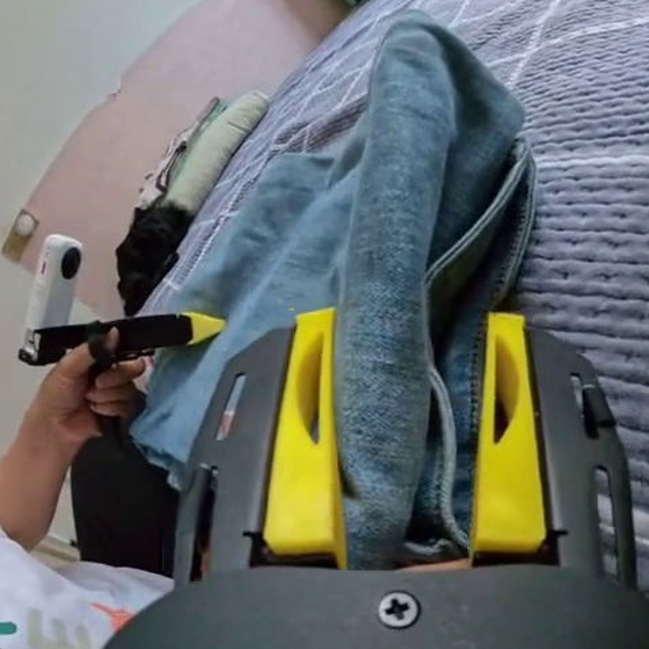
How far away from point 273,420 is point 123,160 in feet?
4.882

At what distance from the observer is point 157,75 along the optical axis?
122.0 centimetres

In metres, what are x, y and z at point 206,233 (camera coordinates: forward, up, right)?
(0.708, 0.167, -0.228)

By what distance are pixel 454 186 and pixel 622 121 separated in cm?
10.4

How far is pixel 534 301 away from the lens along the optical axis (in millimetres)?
135

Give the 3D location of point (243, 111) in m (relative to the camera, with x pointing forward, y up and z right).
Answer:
(1.064, 0.632, -0.277)

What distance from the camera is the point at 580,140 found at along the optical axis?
5.85 inches

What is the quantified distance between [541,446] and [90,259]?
4.880ft

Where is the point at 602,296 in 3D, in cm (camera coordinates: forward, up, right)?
(11.2, 1.0, 10.0)

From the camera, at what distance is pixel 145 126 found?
124.5cm

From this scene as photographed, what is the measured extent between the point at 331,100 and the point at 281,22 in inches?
49.95

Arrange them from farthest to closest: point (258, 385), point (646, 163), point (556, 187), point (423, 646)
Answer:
1. point (556, 187)
2. point (646, 163)
3. point (258, 385)
4. point (423, 646)

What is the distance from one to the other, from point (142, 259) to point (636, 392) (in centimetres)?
104.4

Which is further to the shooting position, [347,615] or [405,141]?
[405,141]

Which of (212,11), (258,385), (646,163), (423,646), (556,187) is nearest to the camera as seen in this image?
(423,646)

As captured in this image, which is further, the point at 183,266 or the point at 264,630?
the point at 183,266

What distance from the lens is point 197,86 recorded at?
1292mm

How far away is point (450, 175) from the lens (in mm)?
138

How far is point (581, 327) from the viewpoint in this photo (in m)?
0.114

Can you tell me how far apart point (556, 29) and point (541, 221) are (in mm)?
217

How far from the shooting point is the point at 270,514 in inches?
2.68

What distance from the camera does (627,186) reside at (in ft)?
0.387
